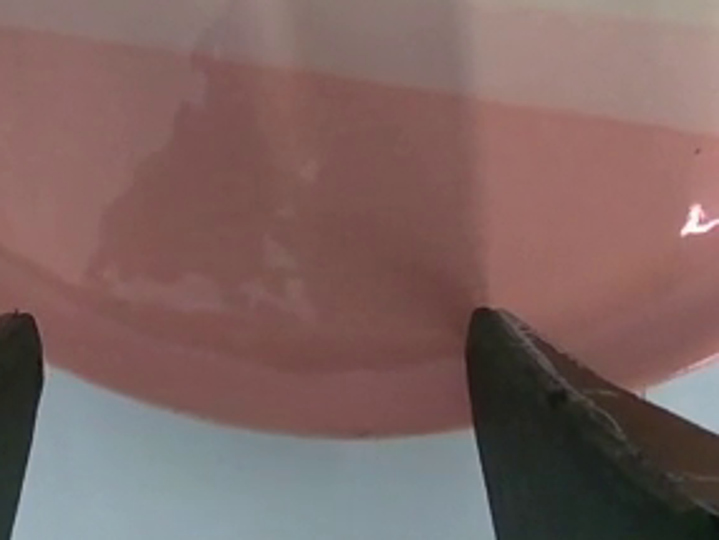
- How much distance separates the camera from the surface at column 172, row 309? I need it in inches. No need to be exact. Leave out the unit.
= 6
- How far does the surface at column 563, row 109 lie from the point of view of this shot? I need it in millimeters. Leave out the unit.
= 143
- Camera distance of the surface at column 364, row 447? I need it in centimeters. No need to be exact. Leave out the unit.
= 18
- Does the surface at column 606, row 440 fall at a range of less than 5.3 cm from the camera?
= no
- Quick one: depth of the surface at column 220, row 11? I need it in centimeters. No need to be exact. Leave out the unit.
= 14
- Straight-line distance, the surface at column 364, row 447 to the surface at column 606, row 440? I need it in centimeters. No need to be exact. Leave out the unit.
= 8
